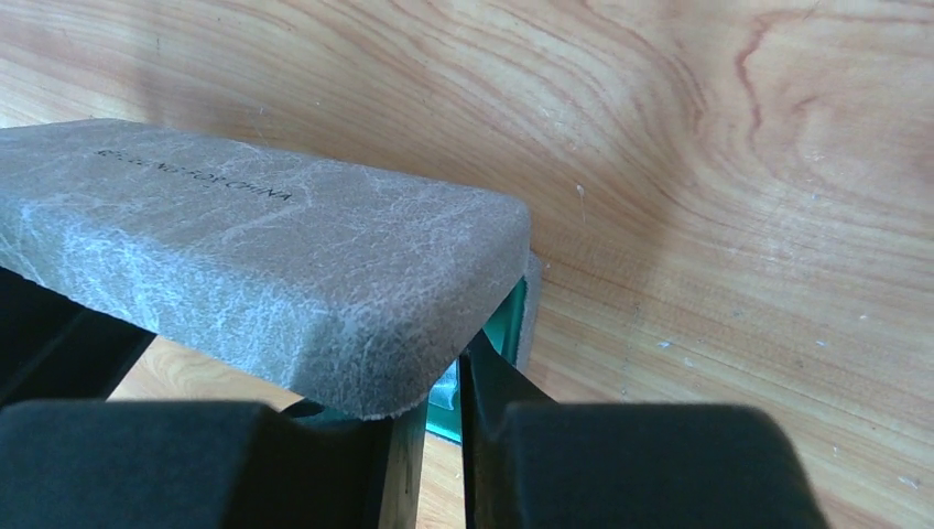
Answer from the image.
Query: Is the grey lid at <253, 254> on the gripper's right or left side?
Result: left
